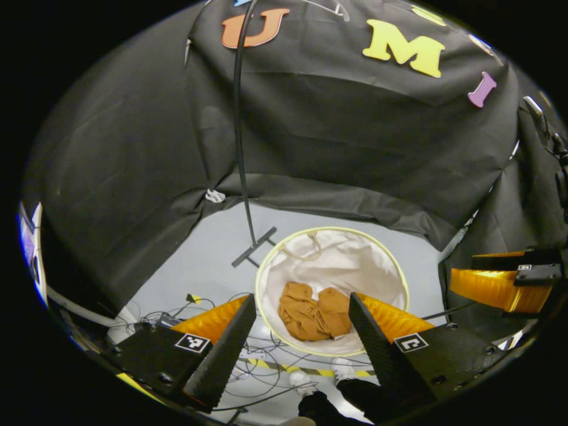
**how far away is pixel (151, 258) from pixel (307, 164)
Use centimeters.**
around 109.2 cm

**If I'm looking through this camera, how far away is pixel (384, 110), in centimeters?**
around 55.3 cm

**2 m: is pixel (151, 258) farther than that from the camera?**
no

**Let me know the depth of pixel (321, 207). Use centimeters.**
around 105.7 cm

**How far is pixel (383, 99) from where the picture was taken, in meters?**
around 0.513 m

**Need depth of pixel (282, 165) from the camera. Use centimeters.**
around 92.8 cm

